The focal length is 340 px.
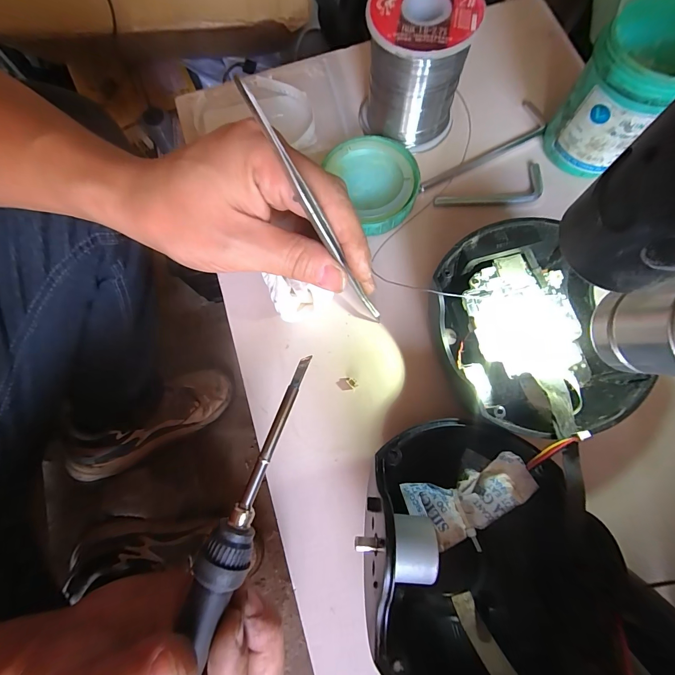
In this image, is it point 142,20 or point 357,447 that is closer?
point 357,447

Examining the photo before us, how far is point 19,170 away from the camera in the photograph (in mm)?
189

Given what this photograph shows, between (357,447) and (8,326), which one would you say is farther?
(8,326)

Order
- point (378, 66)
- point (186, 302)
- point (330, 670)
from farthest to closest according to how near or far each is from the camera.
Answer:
1. point (186, 302)
2. point (378, 66)
3. point (330, 670)

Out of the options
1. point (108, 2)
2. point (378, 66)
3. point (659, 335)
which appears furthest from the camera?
point (108, 2)

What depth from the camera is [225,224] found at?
0.165m

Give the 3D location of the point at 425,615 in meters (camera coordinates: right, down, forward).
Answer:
(0.041, 0.128, 0.155)

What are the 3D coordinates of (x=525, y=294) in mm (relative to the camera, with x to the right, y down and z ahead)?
(100, -23, 185)

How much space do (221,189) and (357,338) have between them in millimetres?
110

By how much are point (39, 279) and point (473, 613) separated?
0.377 metres

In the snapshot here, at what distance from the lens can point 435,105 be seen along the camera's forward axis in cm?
21.9

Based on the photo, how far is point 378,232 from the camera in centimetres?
22.8

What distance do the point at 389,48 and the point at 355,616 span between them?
303 millimetres

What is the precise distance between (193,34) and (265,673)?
0.655 m

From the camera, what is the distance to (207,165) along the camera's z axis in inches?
6.13

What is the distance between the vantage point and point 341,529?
0.616 feet

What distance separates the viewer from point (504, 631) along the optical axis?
0.148 m

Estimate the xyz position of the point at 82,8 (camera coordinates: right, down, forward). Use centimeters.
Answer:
(-30.7, -39.5, 42.0)

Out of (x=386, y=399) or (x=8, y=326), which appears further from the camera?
(x=8, y=326)

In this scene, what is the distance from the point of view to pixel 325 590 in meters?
0.180

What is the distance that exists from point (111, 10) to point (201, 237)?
0.478 meters

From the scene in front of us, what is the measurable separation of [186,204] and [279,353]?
9.6 cm

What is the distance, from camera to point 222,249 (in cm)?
16.8
